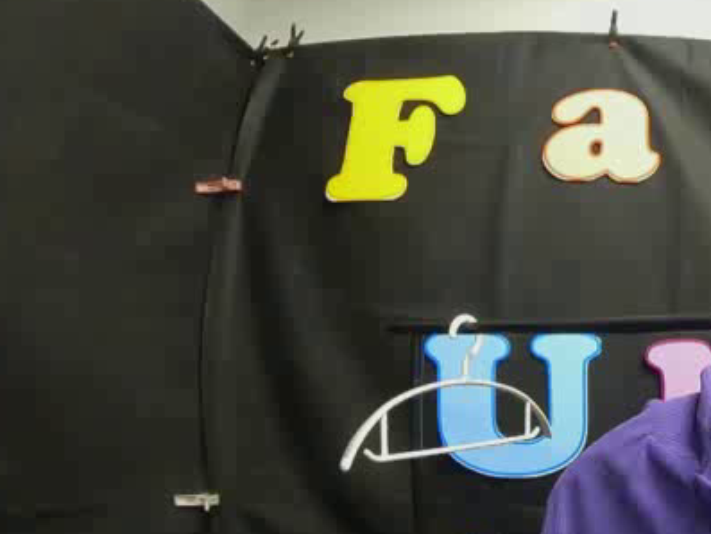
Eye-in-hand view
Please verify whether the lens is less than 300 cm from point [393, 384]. Yep
